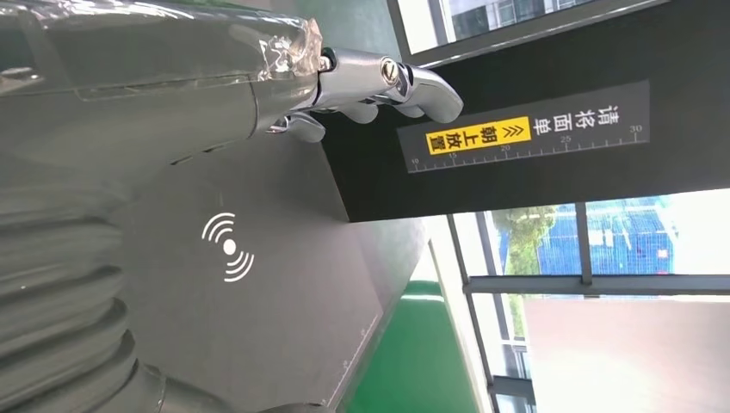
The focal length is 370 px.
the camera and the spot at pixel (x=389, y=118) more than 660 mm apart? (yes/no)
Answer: no
